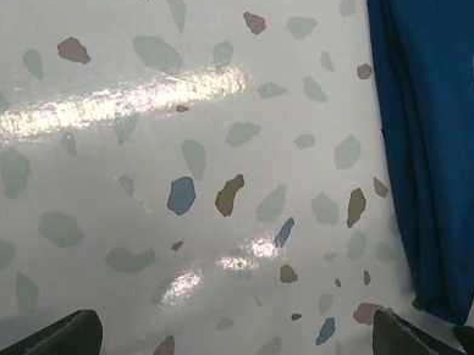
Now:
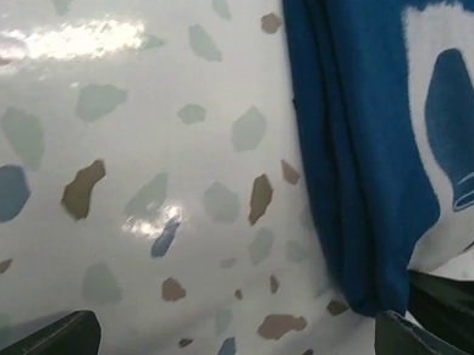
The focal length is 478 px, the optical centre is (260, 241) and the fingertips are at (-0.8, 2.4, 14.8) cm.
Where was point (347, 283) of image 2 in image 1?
[422, 283]
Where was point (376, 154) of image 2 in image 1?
[449, 173]
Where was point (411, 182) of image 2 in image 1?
out of view
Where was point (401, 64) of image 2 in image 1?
[473, 100]
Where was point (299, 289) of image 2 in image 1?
[388, 284]
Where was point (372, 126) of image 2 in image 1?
[446, 151]
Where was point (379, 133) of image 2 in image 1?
[451, 157]
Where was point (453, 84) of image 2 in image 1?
out of view
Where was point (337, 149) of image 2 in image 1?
[418, 168]
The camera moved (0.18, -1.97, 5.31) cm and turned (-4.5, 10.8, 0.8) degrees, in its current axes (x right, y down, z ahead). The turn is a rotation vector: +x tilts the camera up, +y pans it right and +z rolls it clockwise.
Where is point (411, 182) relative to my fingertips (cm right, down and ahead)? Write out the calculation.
Match in image 1: out of view, so can't triangulate
Depth by eye ≈ 21.1 cm
Right of the camera = (x - centre x) * depth / focal length = (411 - 260) * 21.1 / 478 = 6.7 cm
Down from the camera = (y - centre y) * depth / focal length = (182 - 241) * 21.1 / 478 = -2.6 cm
From the fingertips = (right, down, depth) - fingertips = (6.7, -2.6, 21.1) - (-0.8, 2.4, 14.8) = (7.5, -5.0, 6.3) cm
Between the fingers? no
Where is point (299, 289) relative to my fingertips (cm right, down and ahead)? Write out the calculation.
Match in image 1: (388, 284)
Lens distortion: small
Corrected for the turn = (388, 284) rotated by (4.5, -10.8, -0.8) degrees = (295, 244)
Disparity in y = 244 - 289 = -45 px
Pixels from centre = 244 - 241 = 3 px
Depth = (focal length * move down - pixels from centre * move ahead) / disparity = (478 * (-1.97) - 3 * 5.31) / (-45) = (-941.66 - 15.93) / (-45) = -957.59 / (-45) = 21.3 cm
Right of the camera = (x - centre x) * depth / focal length = (299 - 260) * 21.3 / 478 = 1.7 cm
Down from the camera = (y - centre y) * depth / focal length = (289 - 241) * 21.3 / 478 = 2.1 cm
From the fingertips = (right, down, depth) - fingertips = (1.7, 2.1, 21.3) - (-0.8, 2.4, 14.8) = (2.5, -0.3, 6.5) cm
Between the fingers? no
